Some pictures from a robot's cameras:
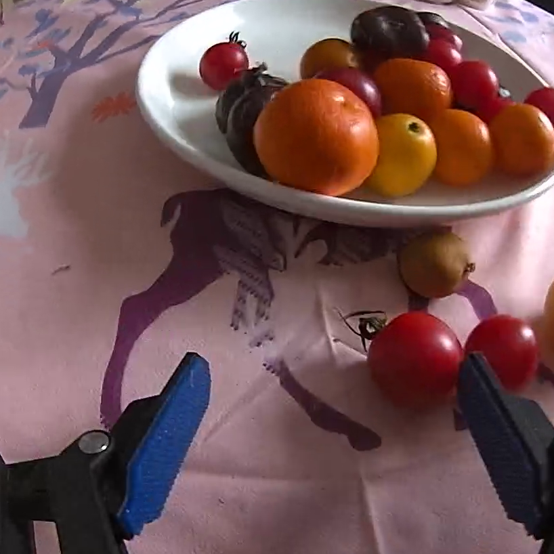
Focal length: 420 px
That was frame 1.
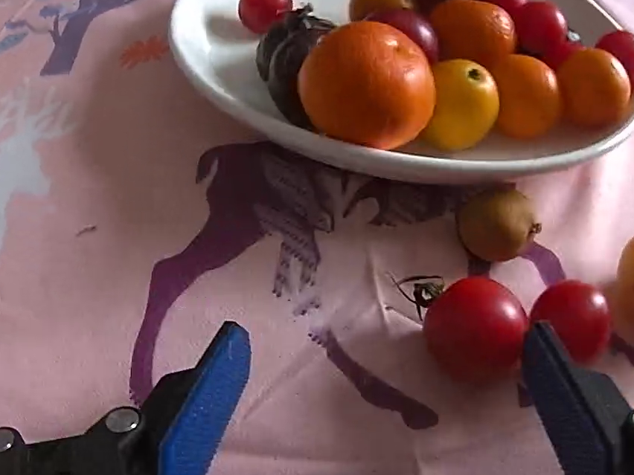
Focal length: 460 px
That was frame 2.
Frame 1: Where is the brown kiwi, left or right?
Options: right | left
right
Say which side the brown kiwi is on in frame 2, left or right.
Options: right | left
right
